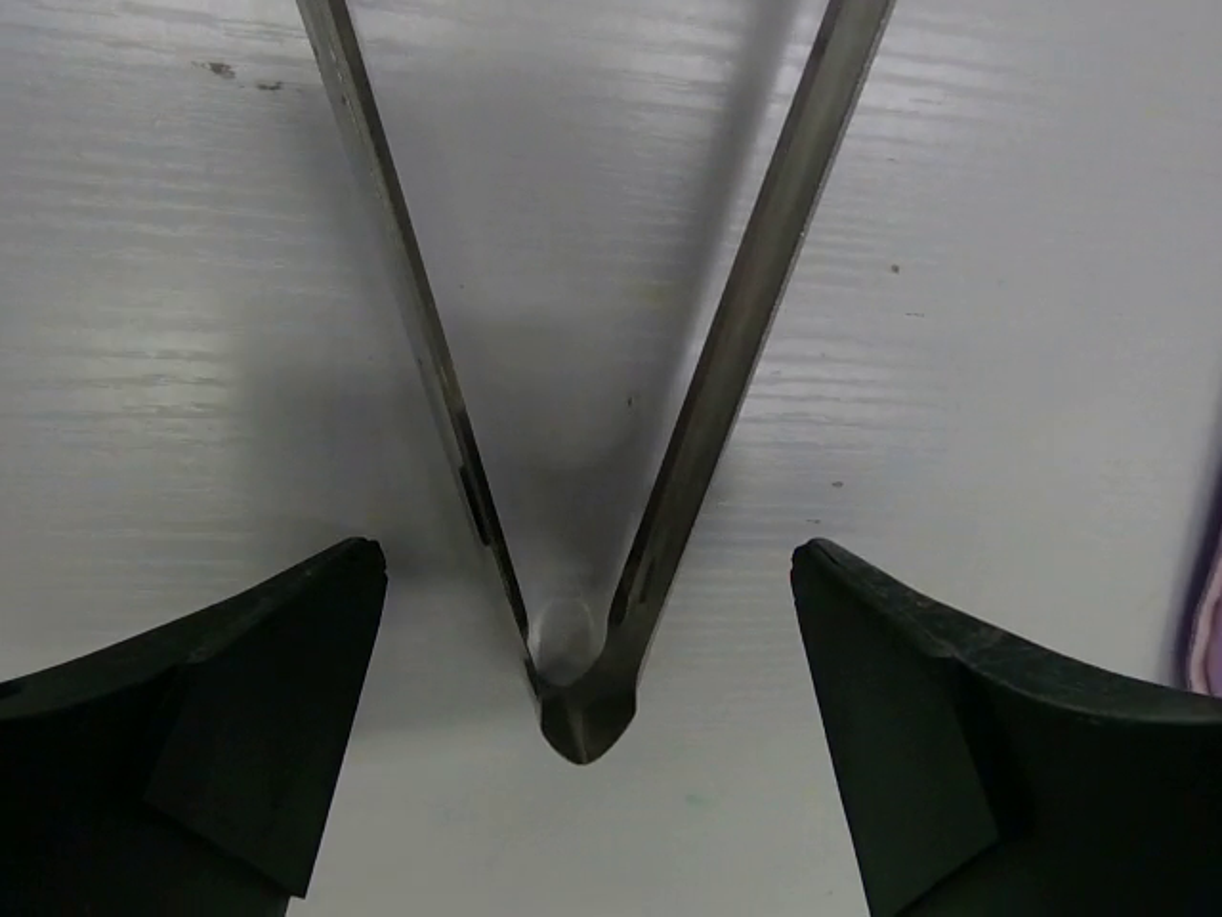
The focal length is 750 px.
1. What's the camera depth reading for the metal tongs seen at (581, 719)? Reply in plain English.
174mm or so.
